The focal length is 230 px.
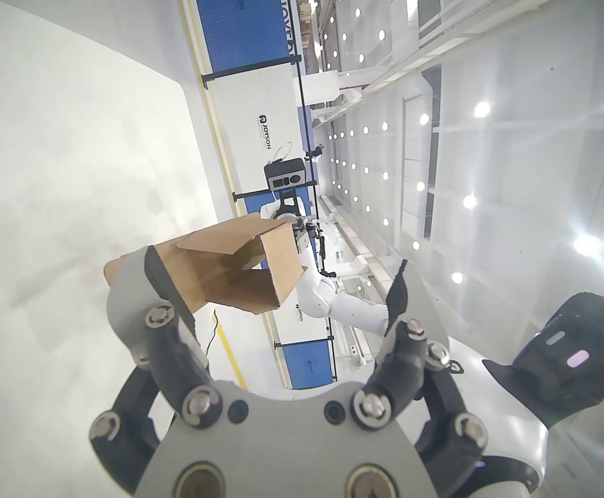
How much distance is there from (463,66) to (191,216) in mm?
5158

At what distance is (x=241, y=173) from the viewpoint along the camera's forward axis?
3126 millimetres

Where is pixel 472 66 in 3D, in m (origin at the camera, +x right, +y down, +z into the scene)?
(2.921, -2.980, 3.270)

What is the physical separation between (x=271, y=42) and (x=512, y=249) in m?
4.69

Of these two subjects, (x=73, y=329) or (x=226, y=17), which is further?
(x=226, y=17)

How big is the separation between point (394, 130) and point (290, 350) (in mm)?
5496

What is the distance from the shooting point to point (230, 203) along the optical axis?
10.102ft

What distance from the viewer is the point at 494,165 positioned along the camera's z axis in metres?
3.48

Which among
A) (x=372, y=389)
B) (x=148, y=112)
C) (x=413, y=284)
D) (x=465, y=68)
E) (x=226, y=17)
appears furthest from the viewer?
(x=465, y=68)

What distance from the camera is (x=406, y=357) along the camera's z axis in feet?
0.22

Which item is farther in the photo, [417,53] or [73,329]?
[417,53]

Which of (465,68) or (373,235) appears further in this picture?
(373,235)

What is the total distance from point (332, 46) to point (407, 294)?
745.3cm

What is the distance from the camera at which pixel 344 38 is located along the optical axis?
5194mm

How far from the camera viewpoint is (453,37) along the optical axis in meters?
2.99

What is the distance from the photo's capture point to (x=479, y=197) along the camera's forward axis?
3.89 meters

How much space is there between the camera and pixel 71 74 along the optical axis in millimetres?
259

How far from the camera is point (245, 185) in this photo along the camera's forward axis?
3194mm

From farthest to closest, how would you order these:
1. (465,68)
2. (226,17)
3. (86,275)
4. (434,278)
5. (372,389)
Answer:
(434,278) > (465,68) > (226,17) > (86,275) > (372,389)

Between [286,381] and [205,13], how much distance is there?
19.166 ft

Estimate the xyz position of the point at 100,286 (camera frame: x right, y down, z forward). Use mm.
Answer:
(-245, 42, 283)

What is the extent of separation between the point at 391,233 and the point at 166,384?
719.1cm

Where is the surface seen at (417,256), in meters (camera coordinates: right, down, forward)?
(3.326, 0.086, 5.735)
